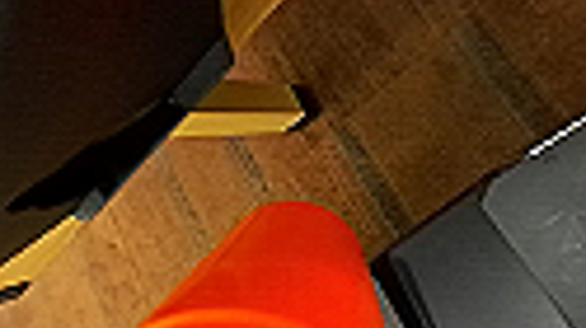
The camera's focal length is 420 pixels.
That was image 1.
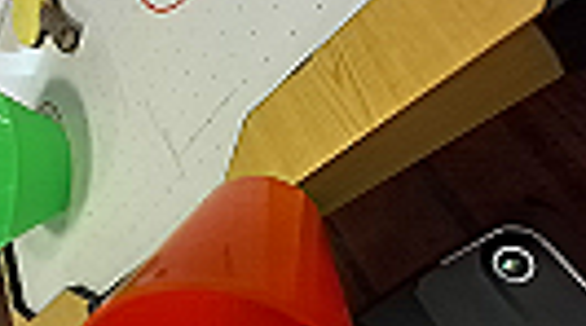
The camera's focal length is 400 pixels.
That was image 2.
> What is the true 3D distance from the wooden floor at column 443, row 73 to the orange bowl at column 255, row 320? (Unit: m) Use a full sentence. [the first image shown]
A straight line from the wooden floor at column 443, row 73 to the orange bowl at column 255, row 320 would be 0.785 m long.
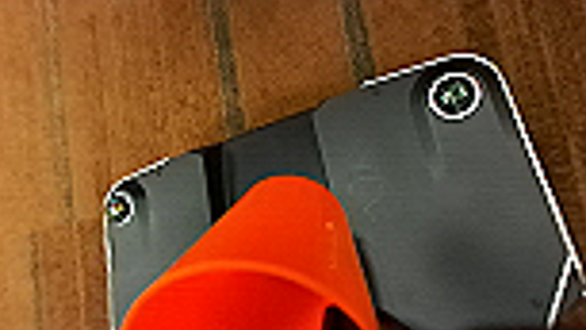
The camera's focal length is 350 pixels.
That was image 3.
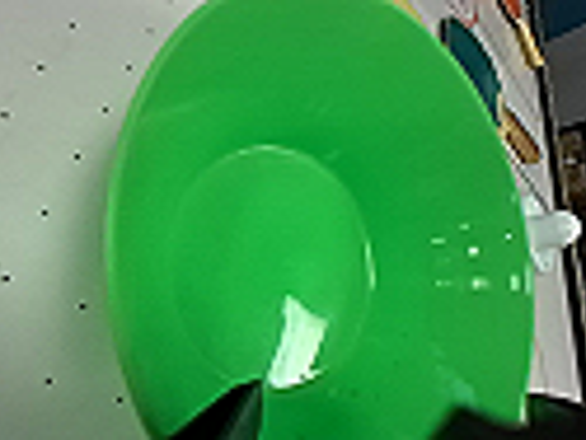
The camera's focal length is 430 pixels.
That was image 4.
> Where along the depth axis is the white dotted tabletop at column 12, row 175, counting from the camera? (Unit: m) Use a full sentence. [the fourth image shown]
The distance from the camera to the white dotted tabletop at column 12, row 175 is 0.154 m.
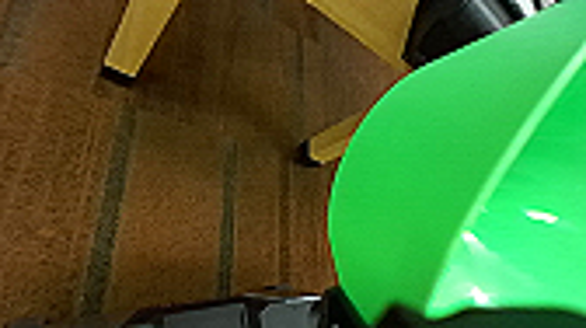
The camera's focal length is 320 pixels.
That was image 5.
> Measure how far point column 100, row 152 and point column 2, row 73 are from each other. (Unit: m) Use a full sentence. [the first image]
In the real scene, point column 100, row 152 and point column 2, row 73 are separated by 0.085 m, point to point.
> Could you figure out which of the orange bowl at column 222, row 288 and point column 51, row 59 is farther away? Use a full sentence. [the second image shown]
Out of the orange bowl at column 222, row 288 and point column 51, row 59, the one further from the camera is point column 51, row 59.
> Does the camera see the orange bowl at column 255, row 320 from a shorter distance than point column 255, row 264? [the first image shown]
yes
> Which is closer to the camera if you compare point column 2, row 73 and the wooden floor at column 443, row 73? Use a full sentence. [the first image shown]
From the camera's viewpoint, the closer of point column 2, row 73 and the wooden floor at column 443, row 73 is point column 2, row 73.
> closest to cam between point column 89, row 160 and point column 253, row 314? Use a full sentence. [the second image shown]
In the depth comparison of point column 89, row 160 and point column 253, row 314, the closer one is point column 253, row 314.
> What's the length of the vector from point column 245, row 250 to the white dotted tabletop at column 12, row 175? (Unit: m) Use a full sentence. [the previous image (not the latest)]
distance from point column 245, row 250 to the white dotted tabletop at column 12, row 175 is roughly 0.088 m
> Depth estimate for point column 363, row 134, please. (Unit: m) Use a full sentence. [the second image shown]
The picture puts point column 363, row 134 at a depth of 0.219 m.
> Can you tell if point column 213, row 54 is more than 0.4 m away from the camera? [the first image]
no
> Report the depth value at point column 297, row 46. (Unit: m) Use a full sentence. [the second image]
Looking through the camera, point column 297, row 46 is about 0.269 m away.
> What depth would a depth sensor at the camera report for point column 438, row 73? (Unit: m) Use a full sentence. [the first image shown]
Measured from the camera, point column 438, row 73 is 0.799 m away.
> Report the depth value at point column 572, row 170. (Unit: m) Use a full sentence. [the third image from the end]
The estimated depth of point column 572, row 170 from the camera is 0.587 m.
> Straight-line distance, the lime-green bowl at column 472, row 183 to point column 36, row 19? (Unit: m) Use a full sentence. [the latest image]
From the lime-green bowl at column 472, row 183 to point column 36, row 19 it is 1.071 m.
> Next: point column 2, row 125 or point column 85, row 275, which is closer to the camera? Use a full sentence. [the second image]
Of point column 85, row 275 and point column 2, row 125, the one nearer the lens is point column 85, row 275.
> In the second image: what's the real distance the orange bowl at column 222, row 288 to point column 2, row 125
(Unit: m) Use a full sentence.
Between the orange bowl at column 222, row 288 and point column 2, row 125, the distance is 0.610 m.
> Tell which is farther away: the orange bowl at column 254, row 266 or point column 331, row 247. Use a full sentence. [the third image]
Looking at the orange bowl at column 254, row 266 and point column 331, row 247, the one further back is point column 331, row 247.
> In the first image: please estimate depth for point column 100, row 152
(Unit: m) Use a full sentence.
The depth of point column 100, row 152 is 0.178 m.
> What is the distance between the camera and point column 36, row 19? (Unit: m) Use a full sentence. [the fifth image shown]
Seen from the camera, point column 36, row 19 lies at a depth of 0.803 m.
